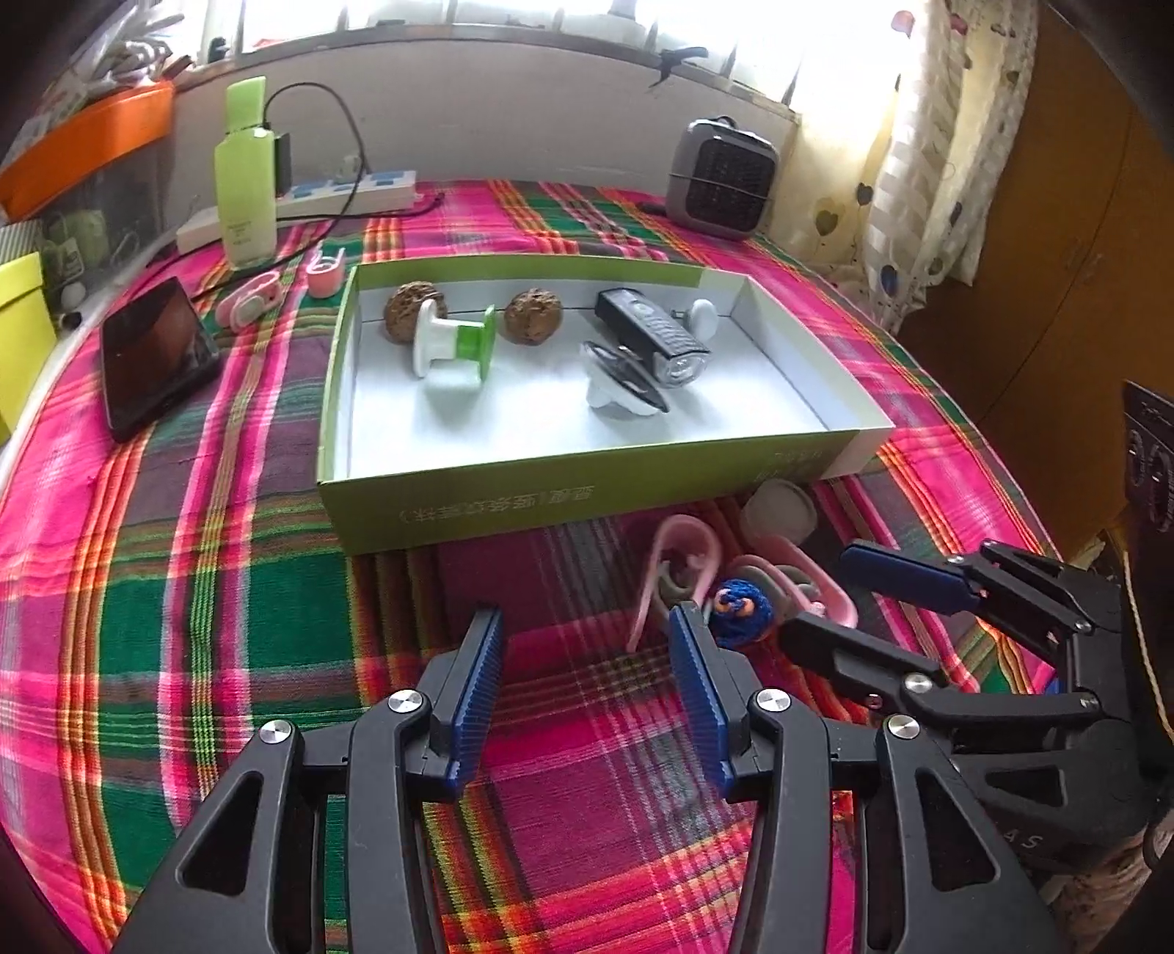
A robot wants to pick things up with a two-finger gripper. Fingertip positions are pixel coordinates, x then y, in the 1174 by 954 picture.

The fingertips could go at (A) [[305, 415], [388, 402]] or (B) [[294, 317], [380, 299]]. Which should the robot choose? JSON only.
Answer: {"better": "A", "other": "slips"}

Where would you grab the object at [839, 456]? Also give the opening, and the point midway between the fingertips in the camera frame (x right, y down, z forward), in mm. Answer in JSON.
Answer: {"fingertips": [[318, 390], [379, 381]], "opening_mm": 27, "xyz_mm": [-99, -47, 165]}

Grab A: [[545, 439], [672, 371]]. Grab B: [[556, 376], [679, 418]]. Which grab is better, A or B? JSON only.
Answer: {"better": "B", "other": "blocked"}

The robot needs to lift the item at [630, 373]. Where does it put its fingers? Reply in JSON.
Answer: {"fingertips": [[547, 364], [690, 438]]}

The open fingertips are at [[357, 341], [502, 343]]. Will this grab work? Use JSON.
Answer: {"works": false, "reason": "blocked"}

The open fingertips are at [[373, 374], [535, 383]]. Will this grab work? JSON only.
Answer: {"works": true}

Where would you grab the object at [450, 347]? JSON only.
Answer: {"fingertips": [[392, 370], [519, 365]]}

